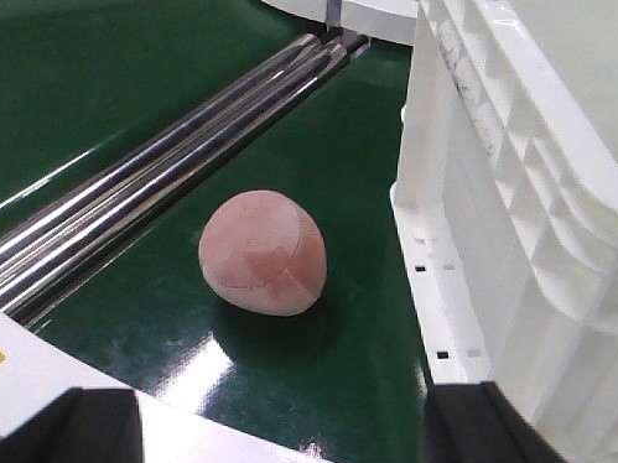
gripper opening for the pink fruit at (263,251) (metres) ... 0.084
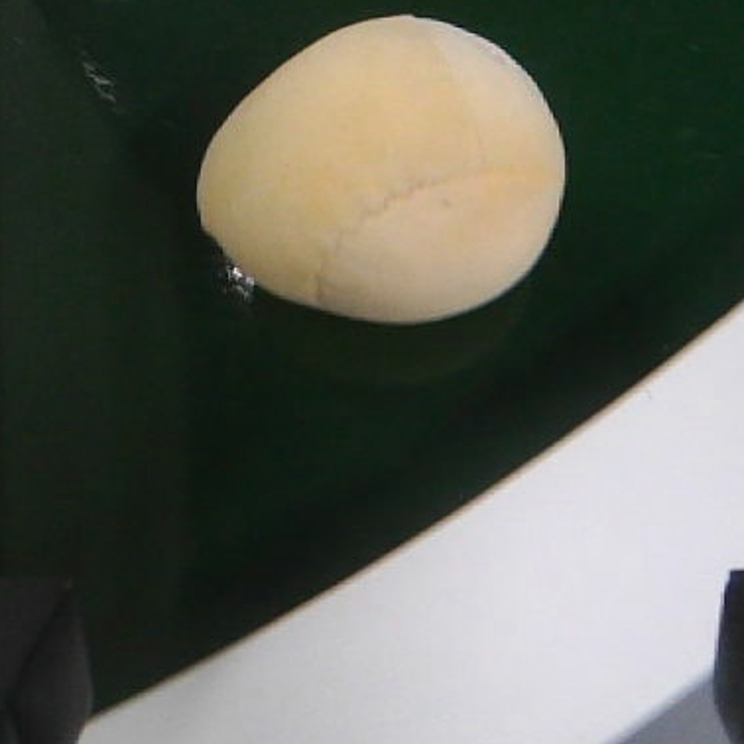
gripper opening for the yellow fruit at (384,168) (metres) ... 0.091
